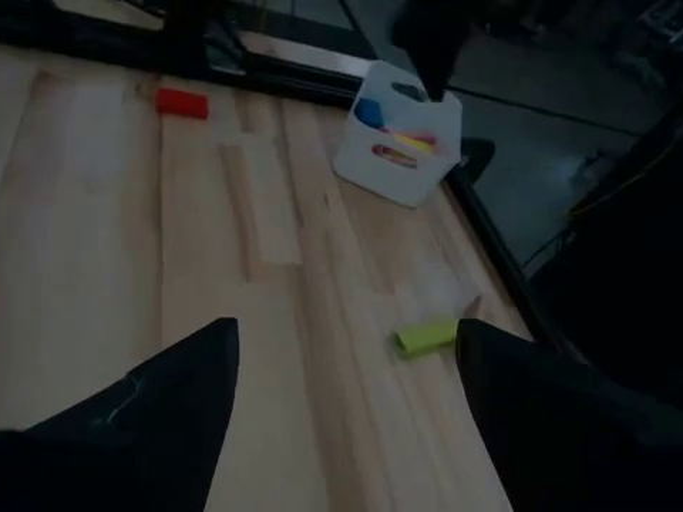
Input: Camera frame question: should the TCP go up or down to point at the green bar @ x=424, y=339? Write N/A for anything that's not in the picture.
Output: down
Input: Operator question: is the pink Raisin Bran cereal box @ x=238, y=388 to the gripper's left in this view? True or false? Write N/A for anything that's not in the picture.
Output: N/A
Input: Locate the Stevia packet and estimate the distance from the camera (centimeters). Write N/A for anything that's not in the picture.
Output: N/A
